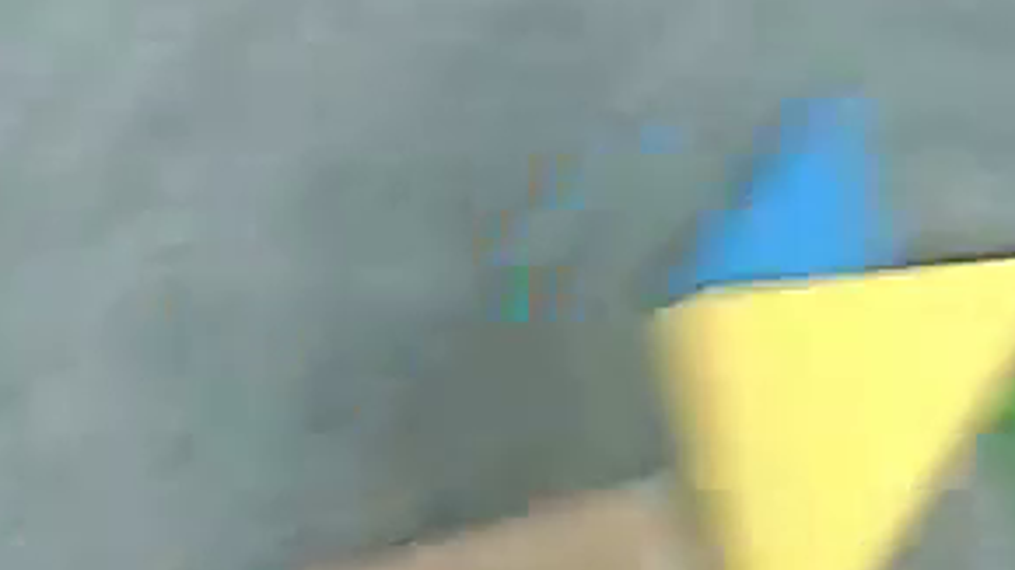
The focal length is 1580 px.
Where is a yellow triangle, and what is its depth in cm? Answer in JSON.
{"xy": [831, 400], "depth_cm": 25.3}
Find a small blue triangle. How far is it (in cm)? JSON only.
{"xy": [806, 218], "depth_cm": 26.5}
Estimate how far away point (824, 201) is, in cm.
26.6
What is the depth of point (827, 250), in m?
0.26
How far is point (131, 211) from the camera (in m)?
0.26
